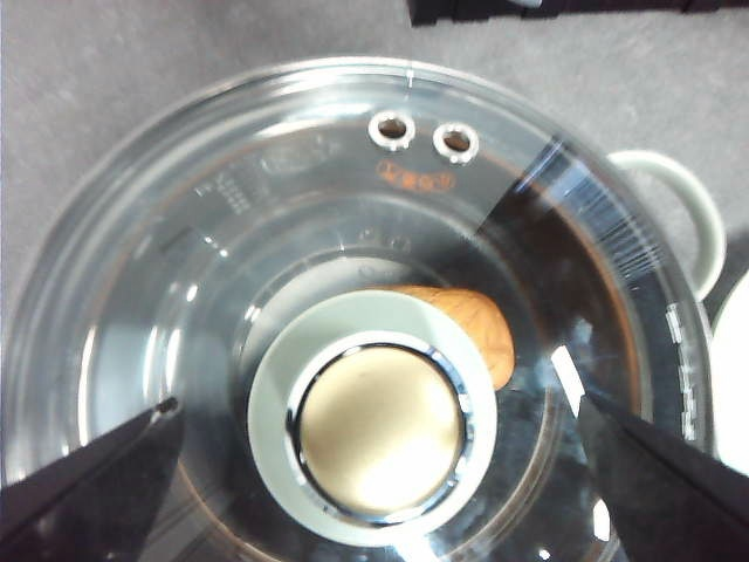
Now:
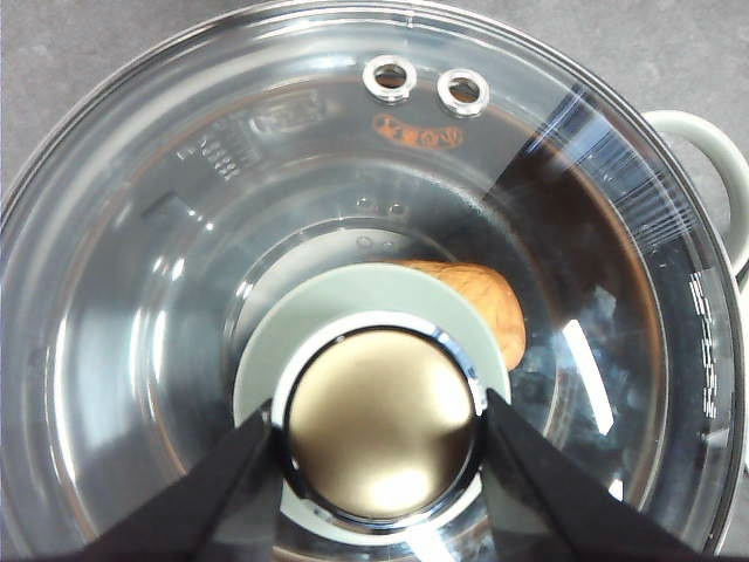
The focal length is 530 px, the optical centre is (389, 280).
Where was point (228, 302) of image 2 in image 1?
[237, 325]
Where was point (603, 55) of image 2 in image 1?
[584, 99]
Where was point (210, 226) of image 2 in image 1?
[222, 254]
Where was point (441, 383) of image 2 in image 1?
[435, 390]
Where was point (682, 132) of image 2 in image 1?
[655, 173]
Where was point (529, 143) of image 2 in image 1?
[516, 183]
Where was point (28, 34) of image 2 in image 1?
[54, 80]
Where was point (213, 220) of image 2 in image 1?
[225, 249]
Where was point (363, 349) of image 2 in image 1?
[364, 363]
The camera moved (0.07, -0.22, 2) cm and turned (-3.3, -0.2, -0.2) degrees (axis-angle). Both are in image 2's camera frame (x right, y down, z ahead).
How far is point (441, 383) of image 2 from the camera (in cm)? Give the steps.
Same point in image 1: (435, 390)
Lens distortion: small
With the camera's turn undone = (435, 390) rotated by (3.3, 0.2, 0.2) degrees = (436, 359)
Disparity in y = 359 - 383 = -24 px
Pixels from centre = 359 - 280 = 79 px
Depth = (focal length × move down - pixels from centre × move ahead) / disparity = (530 × (-0.22) - 79 × 2) / (-24) = (-116.6 - 158) / (-24) = -274.6 / (-24) = 11.4 cm
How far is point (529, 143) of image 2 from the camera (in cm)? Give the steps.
Same point in image 1: (516, 183)
Lens distortion: small
With the camera's turn undone = (516, 183) rotated by (3.3, 0.2, 0.2) degrees = (520, 151)
Disparity in x = 520 - 529 = -9 px, too small to triangulate
Depth by eye ≈ 18.5 cm
